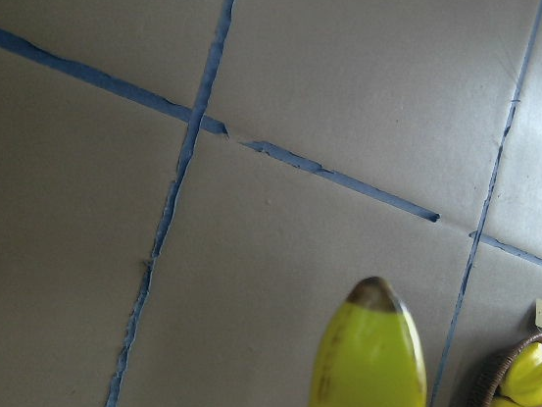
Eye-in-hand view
Depth check: which is nearer the camera, the surface at (503,281) or the surface at (338,47)?
A. the surface at (338,47)
B. the surface at (503,281)
A.
How far away from the viewer does the surface at (55,215) sit?
A. 20.2 centimeters
B. 29.0 centimeters
B.
need distance the surface at (503,281) to the surface at (0,279)
A. 58.3 centimeters
B. 28.1 centimeters
A.
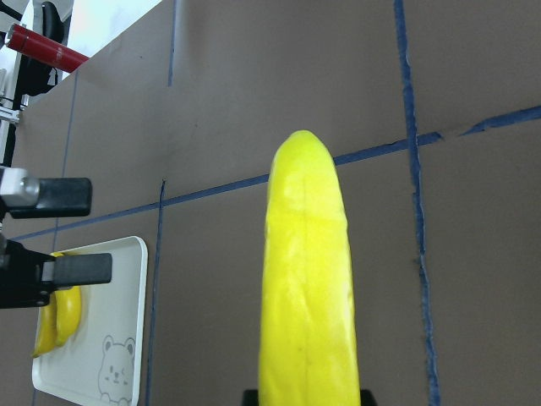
Depth check: which is nearer the camera, the surface at (381,187) or the surface at (240,176)?
A. the surface at (381,187)
B. the surface at (240,176)
A.
How far away from the viewer does the surface at (498,150) sit?
A. 31.7 centimeters
B. 14.8 centimeters
A.
need distance the surface at (128,257) to the surface at (276,187)
A. 58.2 centimeters
B. 93.1 centimeters
A.
